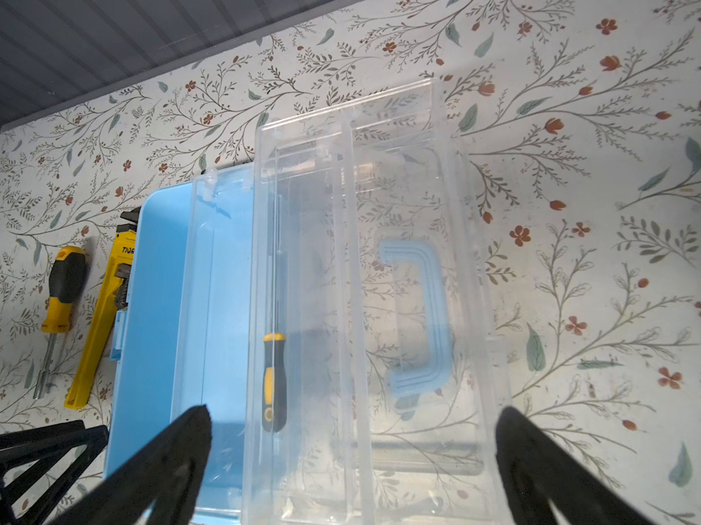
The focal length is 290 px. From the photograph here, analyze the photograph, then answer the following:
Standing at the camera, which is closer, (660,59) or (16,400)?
(660,59)

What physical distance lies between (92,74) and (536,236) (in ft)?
2.41

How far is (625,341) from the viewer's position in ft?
0.73

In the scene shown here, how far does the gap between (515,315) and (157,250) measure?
0.34m

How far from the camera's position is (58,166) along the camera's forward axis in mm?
492

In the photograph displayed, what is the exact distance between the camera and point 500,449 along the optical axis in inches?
3.67

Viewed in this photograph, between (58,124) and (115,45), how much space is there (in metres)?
0.18

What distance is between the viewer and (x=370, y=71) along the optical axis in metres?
0.35

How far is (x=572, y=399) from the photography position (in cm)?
22.4

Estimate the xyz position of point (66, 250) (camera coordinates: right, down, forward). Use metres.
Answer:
(-0.380, -0.016, 0.397)

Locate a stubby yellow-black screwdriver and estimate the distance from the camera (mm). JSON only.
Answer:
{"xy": [64, 291], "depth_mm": 389}

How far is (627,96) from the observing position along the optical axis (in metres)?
0.26

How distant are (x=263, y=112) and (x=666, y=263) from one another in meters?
0.43

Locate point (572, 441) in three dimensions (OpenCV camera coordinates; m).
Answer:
(0.164, 0.123, 0.218)

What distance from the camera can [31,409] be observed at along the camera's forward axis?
39.0cm

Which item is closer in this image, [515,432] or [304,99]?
[515,432]

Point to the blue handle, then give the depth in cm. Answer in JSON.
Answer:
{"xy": [434, 318], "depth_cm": 26.5}

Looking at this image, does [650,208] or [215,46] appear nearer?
[650,208]

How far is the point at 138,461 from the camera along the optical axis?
0.07 m

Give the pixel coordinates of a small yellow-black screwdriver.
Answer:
[274,381]
